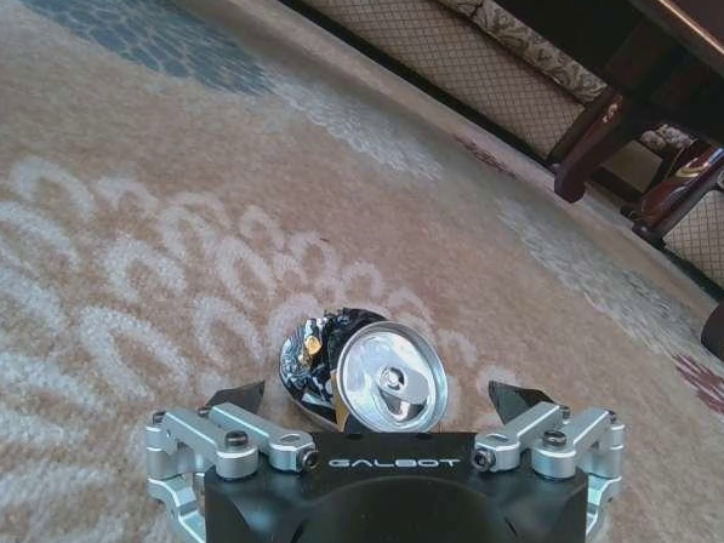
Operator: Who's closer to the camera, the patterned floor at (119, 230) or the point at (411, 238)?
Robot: Looks like the patterned floor at (119, 230).
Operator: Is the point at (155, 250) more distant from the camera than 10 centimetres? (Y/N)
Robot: Y
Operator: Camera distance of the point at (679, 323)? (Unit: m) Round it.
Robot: 0.86 metres or so.
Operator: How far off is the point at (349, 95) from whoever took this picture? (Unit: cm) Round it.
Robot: It's about 91 centimetres away.
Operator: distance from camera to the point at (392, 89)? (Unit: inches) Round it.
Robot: Looks like 51 inches.
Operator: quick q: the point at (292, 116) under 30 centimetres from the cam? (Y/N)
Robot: N
